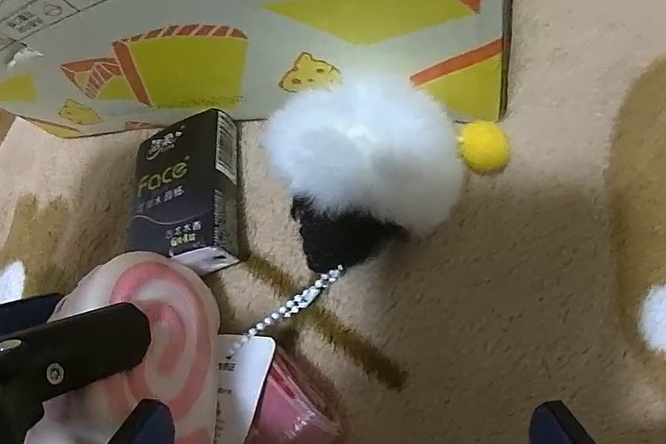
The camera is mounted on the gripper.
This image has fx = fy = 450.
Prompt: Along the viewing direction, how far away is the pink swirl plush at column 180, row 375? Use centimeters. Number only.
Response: 12.3

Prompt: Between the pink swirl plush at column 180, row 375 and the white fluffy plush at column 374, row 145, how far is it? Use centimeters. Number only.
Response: 8.5

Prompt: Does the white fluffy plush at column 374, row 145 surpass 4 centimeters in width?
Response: yes

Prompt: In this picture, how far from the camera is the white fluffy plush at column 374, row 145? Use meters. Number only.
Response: 0.113

